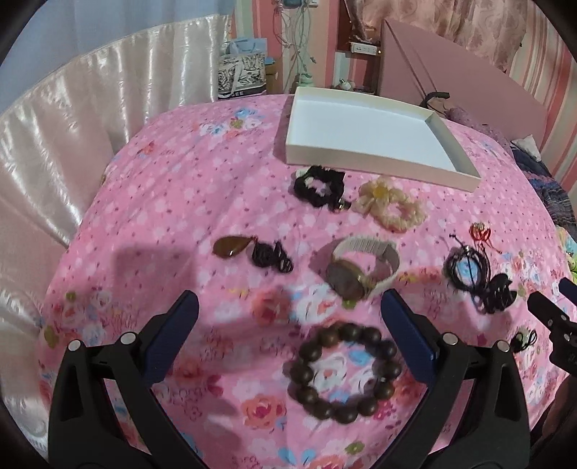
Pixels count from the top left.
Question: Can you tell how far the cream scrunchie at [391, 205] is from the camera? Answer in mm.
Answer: Roughly 262 mm.

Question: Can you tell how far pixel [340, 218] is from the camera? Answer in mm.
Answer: Roughly 251 mm.

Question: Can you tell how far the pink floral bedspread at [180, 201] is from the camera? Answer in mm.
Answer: Roughly 253 mm.

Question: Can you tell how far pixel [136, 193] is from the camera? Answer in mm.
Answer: Roughly 267 mm.

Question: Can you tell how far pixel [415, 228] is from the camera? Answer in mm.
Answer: Roughly 241 mm.

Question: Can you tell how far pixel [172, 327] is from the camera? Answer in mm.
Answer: Roughly 77 mm.

